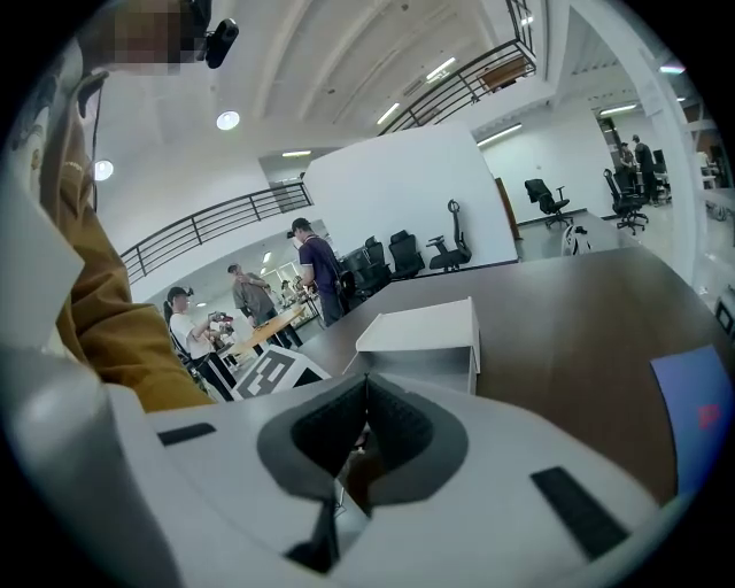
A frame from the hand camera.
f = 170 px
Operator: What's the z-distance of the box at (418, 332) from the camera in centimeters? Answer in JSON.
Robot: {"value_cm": 33}
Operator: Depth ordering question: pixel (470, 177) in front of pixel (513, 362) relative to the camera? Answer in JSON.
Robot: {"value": false}
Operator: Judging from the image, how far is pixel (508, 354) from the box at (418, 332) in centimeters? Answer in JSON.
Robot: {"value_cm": 17}
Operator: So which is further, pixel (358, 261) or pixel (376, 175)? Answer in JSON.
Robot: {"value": "pixel (358, 261)"}
